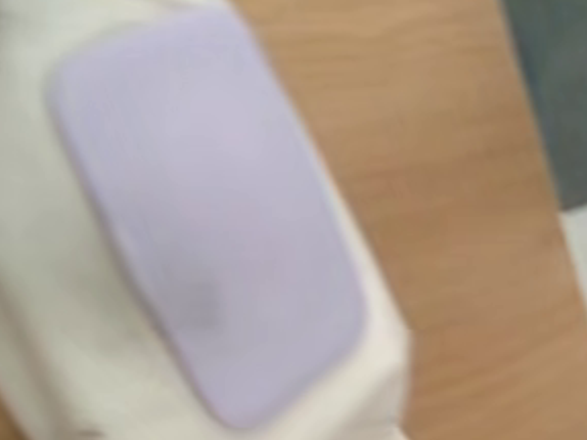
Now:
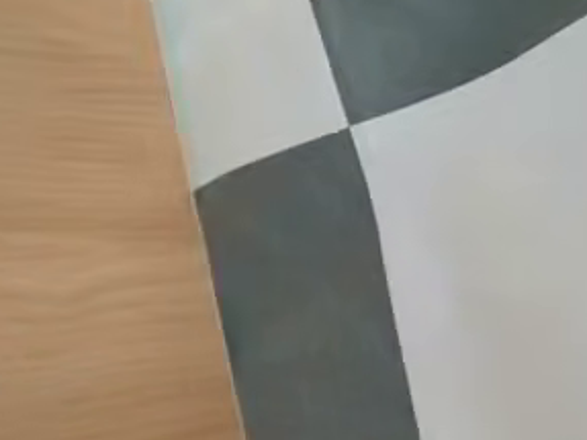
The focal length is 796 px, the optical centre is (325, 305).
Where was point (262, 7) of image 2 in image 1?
out of view
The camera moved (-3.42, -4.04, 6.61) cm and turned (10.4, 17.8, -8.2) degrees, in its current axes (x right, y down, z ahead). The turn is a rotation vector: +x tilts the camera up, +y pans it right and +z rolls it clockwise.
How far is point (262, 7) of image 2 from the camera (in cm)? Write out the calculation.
Match in image 1: out of view, so can't triangulate
Estimated depth ≈ 37.1 cm
